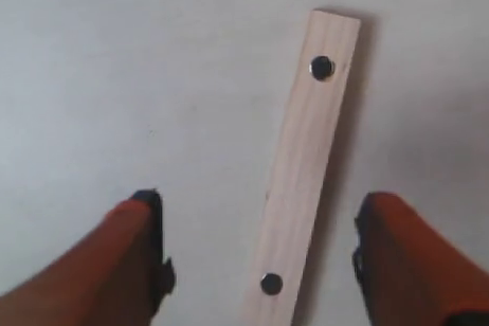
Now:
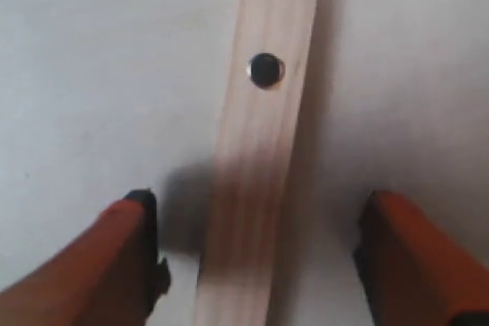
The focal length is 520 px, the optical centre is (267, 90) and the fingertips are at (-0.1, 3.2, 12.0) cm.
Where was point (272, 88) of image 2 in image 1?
[325, 80]
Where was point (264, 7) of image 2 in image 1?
[324, 25]
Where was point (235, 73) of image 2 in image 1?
[301, 68]
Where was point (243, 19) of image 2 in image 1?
[309, 32]
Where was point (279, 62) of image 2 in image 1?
[332, 63]
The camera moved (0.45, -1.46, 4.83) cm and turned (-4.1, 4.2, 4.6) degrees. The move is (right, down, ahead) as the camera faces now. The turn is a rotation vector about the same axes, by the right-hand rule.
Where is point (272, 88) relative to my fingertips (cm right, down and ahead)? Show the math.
In image 1: (325, 80)
Lens distortion: small
With the camera's turn undone = (325, 80) rotated by (4.1, -4.2, -4.6) degrees = (284, 40)
Shift in y = 40 − 88 = -48 px
Pixels from centre = 40 − 90 = -50 px
Depth = (focal length × move down − pixels from centre × move ahead) / shift = (520 × (-1.46) − (-50) × 4.83) / (-48) = (-759.2 − (-241.5)) / (-48) = -517.7 / (-48) = 10.8 cm
Right of the camera = (x − centre x) × depth / focal length = (272 − 267) × 10.8 / 520 = 0.1 cm
Down from the camera = (y − centre y) × depth / focal length = (88 − 90) × 10.8 / 520 = 0.0 cm
From the fingertips = (right, down, depth) − fingertips = (0.1, 0.0, 10.8) − (-0.1, 3.2, 12.0) = (0.2, -3.2, -1.2) cm
Between the fingers? no
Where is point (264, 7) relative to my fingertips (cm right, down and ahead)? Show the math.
In image 1: (324, 25)
Lens distortion: small
With the camera's turn undone = (324, 25) rotated by (4.1, -4.2, -4.6) degrees = (279, -16)
Shift in y = -16 − 7 = -23 px
Pixels from centre = -16 − 90 = -106 px
Depth = (focal length × move down − pixels from centre × move ahead) / shift = (520 × (-1.46) − (-106) × 4.83) / (-23) = (-759.2 − (-511.98)) / (-23) = -247.22 / (-23) = 10.7 cm
Right of the camera = (x − centre x) × depth / focal length = (264 − 267) × 10.7 / 520 = -0.1 cm
Down from the camera = (y − centre y) × depth / focal length = (7 − 90) × 10.7 / 520 = -1.7 cm
From the fingertips = (right, down, depth) − fingertips = (-0.1, -1.7, 10.7) − (-0.1, 3.2, 12.0) = (0.0, -4.9, -1.3) cm
Between the fingers? no
